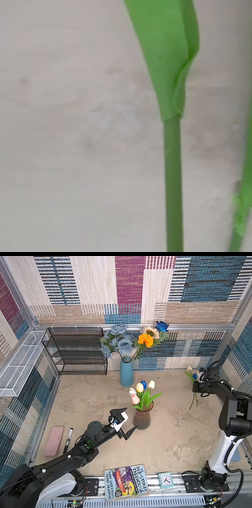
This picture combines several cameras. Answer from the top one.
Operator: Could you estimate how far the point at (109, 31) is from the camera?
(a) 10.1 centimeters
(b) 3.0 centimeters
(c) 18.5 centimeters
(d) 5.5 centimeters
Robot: (c)
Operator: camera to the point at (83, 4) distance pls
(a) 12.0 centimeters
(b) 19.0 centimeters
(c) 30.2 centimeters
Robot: (b)
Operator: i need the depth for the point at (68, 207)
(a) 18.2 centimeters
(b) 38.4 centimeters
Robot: (a)
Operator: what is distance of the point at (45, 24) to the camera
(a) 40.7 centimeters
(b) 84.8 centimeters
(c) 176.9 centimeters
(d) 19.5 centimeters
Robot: (d)
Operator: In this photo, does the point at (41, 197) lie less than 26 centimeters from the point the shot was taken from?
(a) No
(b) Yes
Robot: (b)
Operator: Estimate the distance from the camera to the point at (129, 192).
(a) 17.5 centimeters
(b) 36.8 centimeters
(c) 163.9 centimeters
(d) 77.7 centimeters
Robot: (a)
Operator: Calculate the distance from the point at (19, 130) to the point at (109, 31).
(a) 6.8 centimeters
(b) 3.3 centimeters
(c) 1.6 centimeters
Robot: (a)
